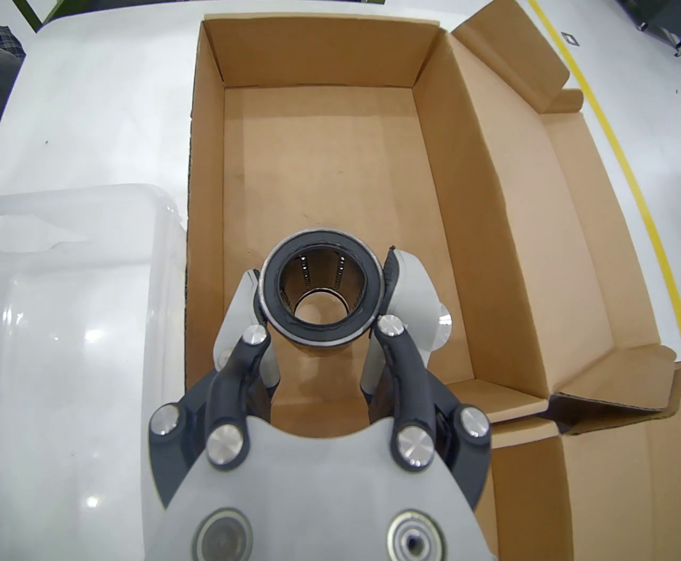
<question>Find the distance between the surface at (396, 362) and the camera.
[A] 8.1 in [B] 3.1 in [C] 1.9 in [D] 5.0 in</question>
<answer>B</answer>
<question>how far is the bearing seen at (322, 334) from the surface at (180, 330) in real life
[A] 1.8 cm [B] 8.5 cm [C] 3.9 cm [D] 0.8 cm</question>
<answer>B</answer>
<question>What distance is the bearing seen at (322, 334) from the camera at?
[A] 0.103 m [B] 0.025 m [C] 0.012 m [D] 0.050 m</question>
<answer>A</answer>
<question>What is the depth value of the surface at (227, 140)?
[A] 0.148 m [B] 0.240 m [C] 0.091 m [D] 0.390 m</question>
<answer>B</answer>
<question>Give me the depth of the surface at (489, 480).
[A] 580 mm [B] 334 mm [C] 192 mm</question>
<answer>C</answer>
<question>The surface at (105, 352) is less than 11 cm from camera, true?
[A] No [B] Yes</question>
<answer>A</answer>
